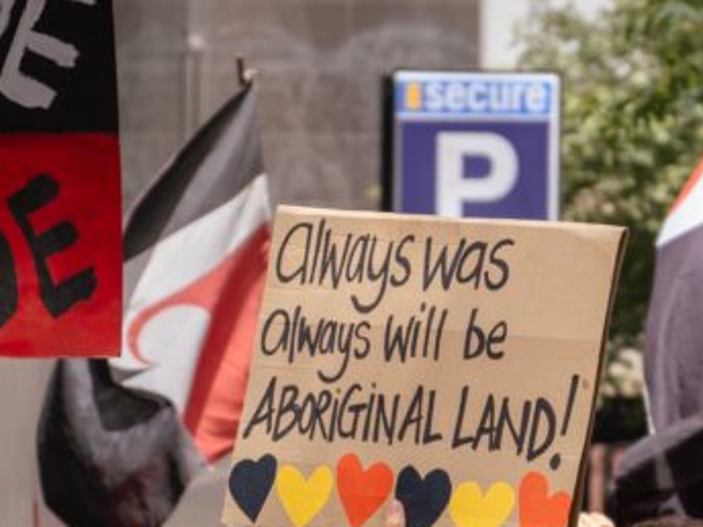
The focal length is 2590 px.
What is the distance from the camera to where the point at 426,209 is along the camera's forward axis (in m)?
13.9

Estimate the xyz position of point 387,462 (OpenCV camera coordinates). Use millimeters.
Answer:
(60, 335, 4340)

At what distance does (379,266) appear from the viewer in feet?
14.8

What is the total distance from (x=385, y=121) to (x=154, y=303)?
5959 mm

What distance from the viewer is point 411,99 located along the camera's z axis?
14.0 meters

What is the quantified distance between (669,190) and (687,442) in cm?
1942

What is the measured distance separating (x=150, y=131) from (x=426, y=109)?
192 inches

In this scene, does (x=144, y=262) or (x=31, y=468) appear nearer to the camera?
(x=144, y=262)

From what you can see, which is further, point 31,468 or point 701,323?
point 31,468

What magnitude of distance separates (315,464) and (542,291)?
19.1 inches

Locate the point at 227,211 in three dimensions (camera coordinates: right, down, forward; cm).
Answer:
(-43, -18, 896)

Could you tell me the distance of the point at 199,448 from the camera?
324 inches

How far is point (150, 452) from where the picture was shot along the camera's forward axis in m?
8.12

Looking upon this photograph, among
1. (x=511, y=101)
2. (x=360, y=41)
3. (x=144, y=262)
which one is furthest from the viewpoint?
(x=360, y=41)

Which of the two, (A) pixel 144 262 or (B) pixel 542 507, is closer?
(B) pixel 542 507

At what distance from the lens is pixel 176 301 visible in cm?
863

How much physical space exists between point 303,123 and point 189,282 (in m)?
29.1

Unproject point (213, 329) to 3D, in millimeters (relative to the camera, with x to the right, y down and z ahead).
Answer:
(-465, 224, 8719)

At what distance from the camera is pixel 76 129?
4.32 meters

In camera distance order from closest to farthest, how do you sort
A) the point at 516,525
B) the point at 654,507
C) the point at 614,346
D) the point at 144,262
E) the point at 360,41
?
the point at 516,525 → the point at 654,507 → the point at 144,262 → the point at 614,346 → the point at 360,41

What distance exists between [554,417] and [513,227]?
1.10ft

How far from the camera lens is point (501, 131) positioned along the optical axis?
14.0 metres

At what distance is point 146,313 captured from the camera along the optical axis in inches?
343
